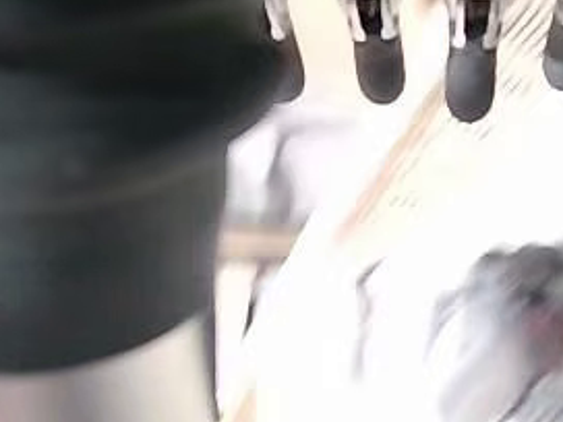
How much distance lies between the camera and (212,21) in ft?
0.216

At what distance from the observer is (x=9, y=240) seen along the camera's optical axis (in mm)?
75

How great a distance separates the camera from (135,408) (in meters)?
0.098

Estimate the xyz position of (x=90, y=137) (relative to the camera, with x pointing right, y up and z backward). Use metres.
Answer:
(-0.017, 0.007, -0.065)

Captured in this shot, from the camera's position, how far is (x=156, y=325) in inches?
3.64

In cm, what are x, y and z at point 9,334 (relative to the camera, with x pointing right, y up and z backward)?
(-3.1, -1.4, -8.1)

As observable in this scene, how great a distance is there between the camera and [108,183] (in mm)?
68

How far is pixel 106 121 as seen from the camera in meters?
0.065

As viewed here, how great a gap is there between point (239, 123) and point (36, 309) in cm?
3.2

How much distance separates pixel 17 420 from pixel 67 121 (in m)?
0.053

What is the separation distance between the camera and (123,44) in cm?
6.3

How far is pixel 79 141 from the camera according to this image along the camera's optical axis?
6.5 cm

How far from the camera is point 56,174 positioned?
0.217 ft

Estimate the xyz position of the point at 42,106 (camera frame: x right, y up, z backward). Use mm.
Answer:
(-21, 9, -63)
